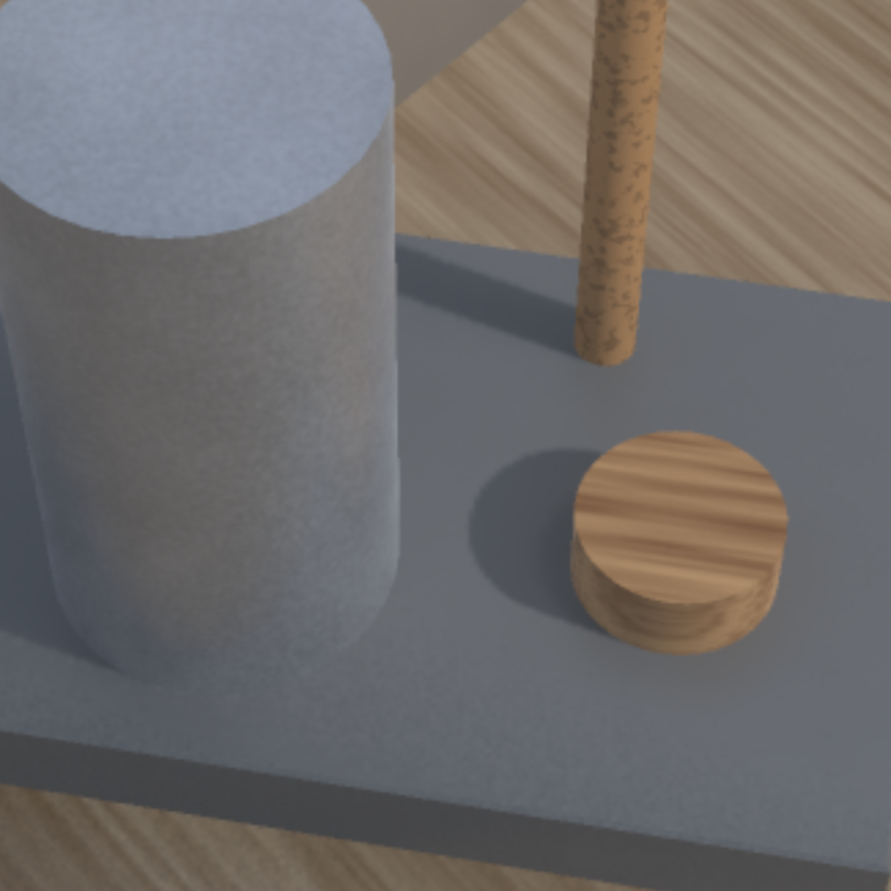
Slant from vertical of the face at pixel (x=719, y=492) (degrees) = 90
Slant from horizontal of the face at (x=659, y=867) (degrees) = 90
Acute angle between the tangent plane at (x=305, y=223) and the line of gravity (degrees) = 0
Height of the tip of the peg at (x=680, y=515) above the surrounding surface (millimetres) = 9
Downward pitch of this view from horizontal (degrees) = 52
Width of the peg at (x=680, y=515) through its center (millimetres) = 21
